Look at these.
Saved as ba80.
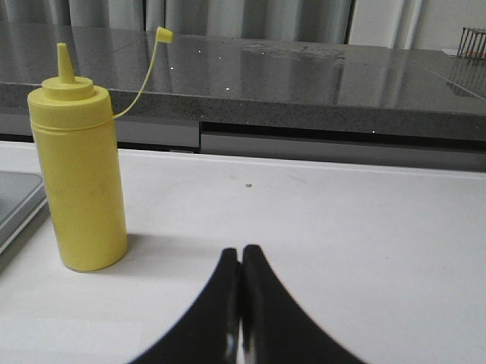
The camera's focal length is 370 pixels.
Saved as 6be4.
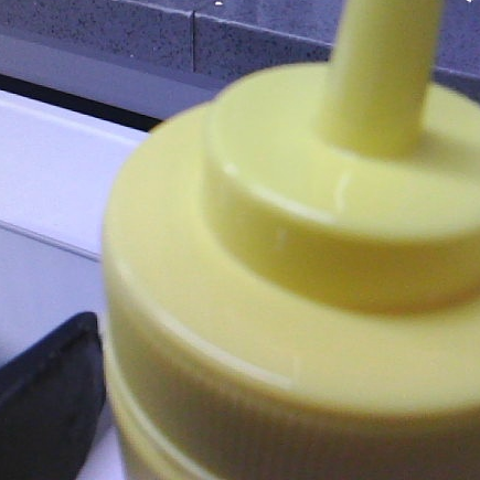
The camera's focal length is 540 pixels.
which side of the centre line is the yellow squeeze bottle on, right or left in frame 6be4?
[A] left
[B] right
B
